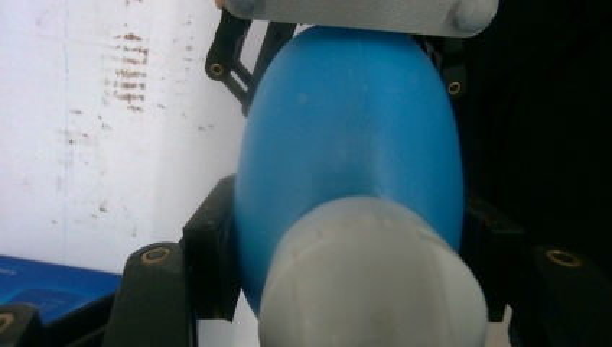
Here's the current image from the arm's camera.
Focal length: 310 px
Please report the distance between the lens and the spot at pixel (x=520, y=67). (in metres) 0.357 metres
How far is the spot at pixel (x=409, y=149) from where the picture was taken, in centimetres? 6.9 centimetres
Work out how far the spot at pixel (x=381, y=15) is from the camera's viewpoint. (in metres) 0.071 metres
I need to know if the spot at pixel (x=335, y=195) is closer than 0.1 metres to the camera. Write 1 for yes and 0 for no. 1
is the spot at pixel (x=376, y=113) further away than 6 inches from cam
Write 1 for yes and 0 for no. 0
